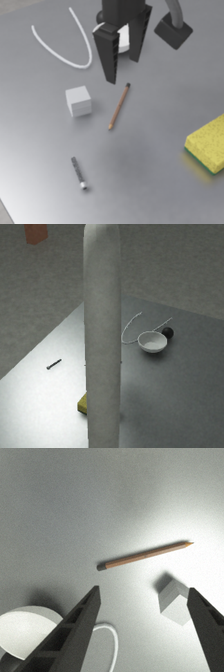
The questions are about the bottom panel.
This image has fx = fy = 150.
Prompt: Taking depth into account, what's the distance between the pencil at column 144, row 556 and the bowl at column 24, row 629? A rough figure will do. Answer in a sentence.
Response: Taking depth into account, the pencil at column 144, row 556 and the bowl at column 24, row 629 are 22 centimetres apart.

Prompt: Taking depth into account, what's the distance between the ball at column 9, row 662 and the cube at column 174, row 602? A rough figure will do. Answer in a sentence.
Response: Taking depth into account, the ball at column 9, row 662 and the cube at column 174, row 602 are 26 centimetres apart.

Prompt: Taking depth into account, what's the distance between pixel column 202, row 671 and pixel column 219, row 493? A rough figure will do. Answer in a sentence.
Response: Taking depth into account, pixel column 202, row 671 and pixel column 219, row 493 are 31 centimetres apart.

Prompt: Taking depth into account, what's the distance between pixel column 133, row 573 and pixel column 101, row 465? A rough figure will do. Answer in a sentence.
Response: Taking depth into account, pixel column 133, row 573 and pixel column 101, row 465 are 13 centimetres apart.

Prompt: Taking depth into account, what's the distance between pixel column 118, row 574 and pixel column 183, row 536? A rough figure will do. Answer in a sentence.
Response: Taking depth into account, pixel column 118, row 574 and pixel column 183, row 536 are 9 centimetres apart.

